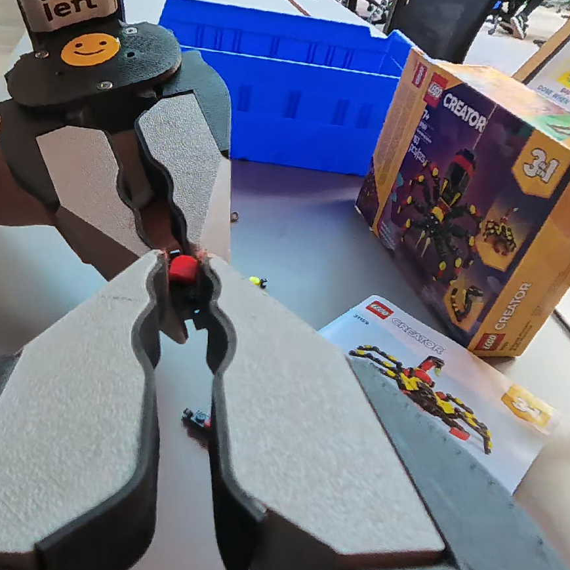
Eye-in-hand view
The camera sees the spot at pixel 286,393 at a depth of 0.089 meters.
The distance of the spot at pixel 527,98 from the spot at pixel 505,285 is about 0.120 meters.
From the viewpoint of this photo, the spot at pixel 471,182 is 0.370 meters away.
